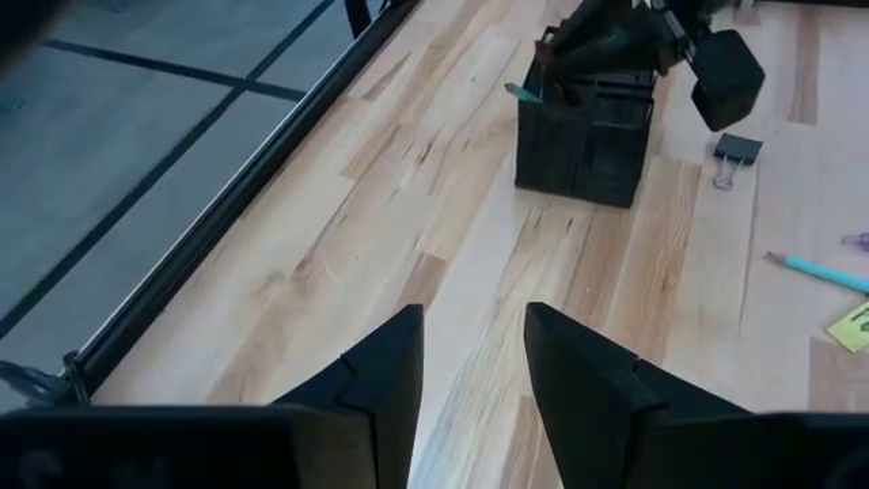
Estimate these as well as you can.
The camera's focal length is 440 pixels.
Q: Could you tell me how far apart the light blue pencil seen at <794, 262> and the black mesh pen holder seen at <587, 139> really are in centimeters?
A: 18.5 centimeters
